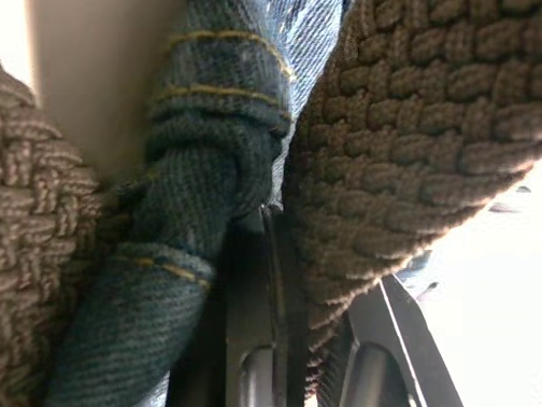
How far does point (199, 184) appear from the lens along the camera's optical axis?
0.196ft

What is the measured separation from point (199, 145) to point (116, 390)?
1.36 inches

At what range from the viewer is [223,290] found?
0.061m

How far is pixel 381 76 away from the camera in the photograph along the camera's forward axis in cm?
5.8

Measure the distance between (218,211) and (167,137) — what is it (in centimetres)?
1.3

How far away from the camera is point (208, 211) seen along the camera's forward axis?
0.060 m

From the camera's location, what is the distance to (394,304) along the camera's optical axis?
2.55 inches

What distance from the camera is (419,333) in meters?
0.062

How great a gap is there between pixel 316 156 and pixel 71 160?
3.4 cm

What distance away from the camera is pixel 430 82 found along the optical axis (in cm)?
5.4

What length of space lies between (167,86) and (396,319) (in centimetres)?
4.8

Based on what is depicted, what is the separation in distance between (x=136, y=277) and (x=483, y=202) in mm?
44

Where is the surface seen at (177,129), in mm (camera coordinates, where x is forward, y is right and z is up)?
(61, -14, 11)

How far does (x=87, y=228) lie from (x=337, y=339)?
0.039 m

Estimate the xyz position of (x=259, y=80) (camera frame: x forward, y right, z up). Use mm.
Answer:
(64, -2, 18)

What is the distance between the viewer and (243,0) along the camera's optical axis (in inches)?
2.50

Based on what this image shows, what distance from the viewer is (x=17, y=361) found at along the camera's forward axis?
0.053m

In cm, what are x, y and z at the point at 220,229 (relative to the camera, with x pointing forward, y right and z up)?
(6.2, -0.7, -0.4)
